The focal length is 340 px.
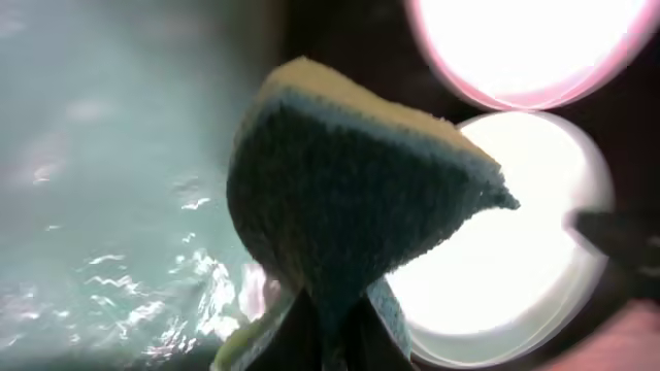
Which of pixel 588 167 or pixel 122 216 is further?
pixel 588 167

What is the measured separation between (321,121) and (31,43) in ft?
0.544

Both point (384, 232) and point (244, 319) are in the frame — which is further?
point (244, 319)

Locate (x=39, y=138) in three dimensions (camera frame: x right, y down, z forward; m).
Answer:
(-0.143, -0.023, 0.162)

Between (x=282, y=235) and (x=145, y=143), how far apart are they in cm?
12.7

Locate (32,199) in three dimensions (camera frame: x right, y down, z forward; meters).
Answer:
(-0.151, 0.007, 0.166)

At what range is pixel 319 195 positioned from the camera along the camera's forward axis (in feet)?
0.258

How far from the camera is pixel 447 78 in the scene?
21.3 cm

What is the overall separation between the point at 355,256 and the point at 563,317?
0.293 m

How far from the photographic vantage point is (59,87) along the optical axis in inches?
6.28

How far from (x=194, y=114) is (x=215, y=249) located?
77 millimetres

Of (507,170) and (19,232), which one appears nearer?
(19,232)

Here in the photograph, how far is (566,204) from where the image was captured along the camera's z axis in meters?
0.256

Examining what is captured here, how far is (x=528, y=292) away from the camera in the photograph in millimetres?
266

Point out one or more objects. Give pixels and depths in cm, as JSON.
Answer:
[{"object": "dark sponge", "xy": [351, 196], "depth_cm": 7.8}]

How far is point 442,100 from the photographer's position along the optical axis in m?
0.217

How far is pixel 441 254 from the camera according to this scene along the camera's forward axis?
0.777ft

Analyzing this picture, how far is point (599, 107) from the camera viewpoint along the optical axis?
24.8 cm
